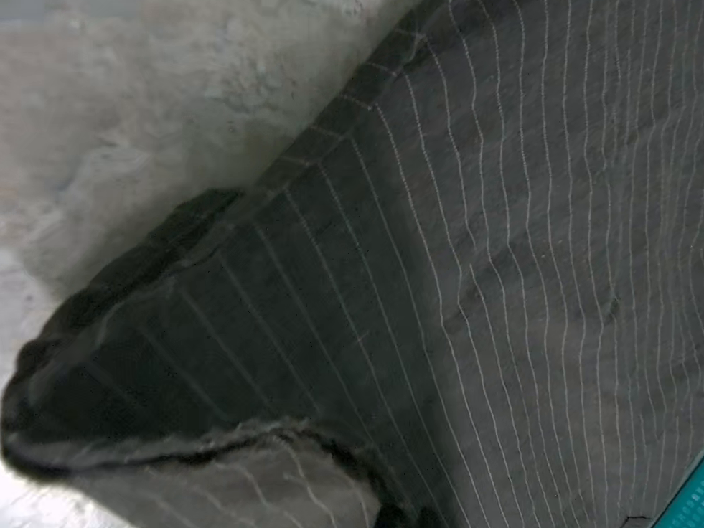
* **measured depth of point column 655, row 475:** 0.42 meters
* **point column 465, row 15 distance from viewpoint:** 0.14 meters
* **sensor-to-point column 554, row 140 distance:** 0.18 meters
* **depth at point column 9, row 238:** 0.12 meters
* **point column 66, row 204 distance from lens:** 0.12 meters
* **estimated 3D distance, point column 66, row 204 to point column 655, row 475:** 0.50 meters
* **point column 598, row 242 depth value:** 0.22 meters
